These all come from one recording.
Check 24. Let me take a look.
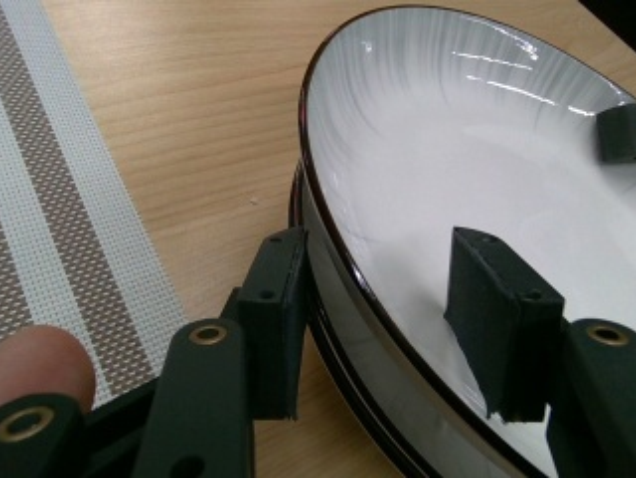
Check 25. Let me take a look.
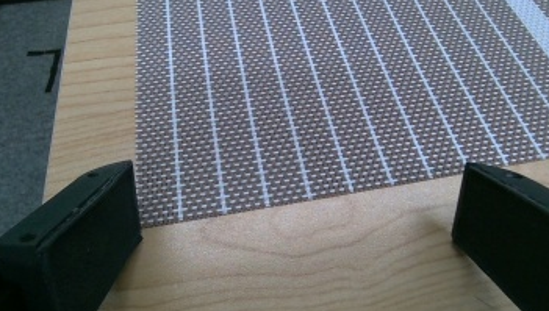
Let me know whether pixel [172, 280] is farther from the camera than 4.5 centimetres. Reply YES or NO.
YES
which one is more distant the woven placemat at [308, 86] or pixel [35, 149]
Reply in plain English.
I'd go with pixel [35, 149].
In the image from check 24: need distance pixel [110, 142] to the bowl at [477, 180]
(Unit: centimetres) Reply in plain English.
13.9 centimetres or so.
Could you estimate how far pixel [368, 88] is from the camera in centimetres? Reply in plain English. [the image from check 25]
Looks like 12.1 centimetres.
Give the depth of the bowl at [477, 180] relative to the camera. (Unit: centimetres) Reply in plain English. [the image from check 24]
16.5 centimetres from the camera.
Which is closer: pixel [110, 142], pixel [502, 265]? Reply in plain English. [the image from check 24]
Pixel [502, 265] is nearer.
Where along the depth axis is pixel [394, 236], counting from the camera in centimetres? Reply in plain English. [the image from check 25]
Around 9.7 centimetres.
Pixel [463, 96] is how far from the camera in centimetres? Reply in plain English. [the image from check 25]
Close to 12.0 centimetres.
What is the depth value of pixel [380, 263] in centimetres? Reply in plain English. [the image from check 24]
Somewhere near 11.5 centimetres.
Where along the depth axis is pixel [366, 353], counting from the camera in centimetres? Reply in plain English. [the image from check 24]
Around 8.2 centimetres.
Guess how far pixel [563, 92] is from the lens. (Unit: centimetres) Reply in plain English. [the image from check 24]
Approximately 18.2 centimetres.
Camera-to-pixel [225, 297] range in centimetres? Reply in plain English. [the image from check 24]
I'd estimate 14.3 centimetres.
